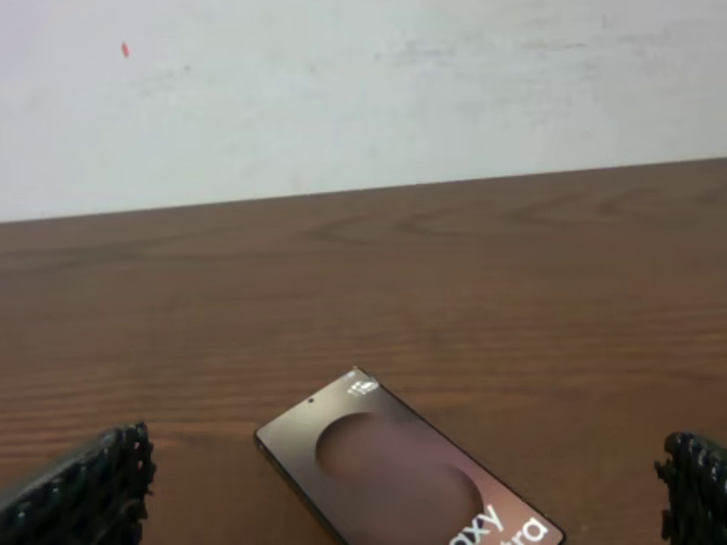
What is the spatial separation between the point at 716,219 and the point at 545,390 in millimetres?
302

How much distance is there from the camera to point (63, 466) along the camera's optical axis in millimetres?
84

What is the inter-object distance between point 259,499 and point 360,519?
58mm

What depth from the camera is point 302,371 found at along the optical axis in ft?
1.19

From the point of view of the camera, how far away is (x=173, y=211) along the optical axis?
0.61m

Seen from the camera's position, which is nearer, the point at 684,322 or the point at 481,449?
the point at 481,449

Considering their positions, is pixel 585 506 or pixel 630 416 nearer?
pixel 585 506

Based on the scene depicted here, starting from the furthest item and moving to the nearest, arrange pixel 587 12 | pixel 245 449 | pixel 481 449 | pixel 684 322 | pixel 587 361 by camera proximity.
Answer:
pixel 587 12, pixel 684 322, pixel 587 361, pixel 245 449, pixel 481 449

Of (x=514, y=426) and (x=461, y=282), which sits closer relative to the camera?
(x=514, y=426)

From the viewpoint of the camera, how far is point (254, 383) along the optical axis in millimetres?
359

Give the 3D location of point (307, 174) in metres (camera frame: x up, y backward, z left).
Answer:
(0.108, -0.605, 0.061)

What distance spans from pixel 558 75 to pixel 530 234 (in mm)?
195

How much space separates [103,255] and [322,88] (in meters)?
0.27

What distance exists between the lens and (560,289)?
1.355ft

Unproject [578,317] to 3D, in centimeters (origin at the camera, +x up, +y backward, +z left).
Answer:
(-3.3, -38.0, -15.8)

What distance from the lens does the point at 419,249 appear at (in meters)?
0.49

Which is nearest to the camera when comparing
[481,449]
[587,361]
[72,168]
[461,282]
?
[481,449]

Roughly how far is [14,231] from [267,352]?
0.38 meters

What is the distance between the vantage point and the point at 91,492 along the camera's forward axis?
0.08m

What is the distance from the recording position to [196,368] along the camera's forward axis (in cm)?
37.7

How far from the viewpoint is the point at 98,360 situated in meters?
0.40

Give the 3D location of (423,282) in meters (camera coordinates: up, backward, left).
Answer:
(-0.008, -0.442, -0.050)

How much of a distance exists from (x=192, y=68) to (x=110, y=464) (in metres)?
0.53
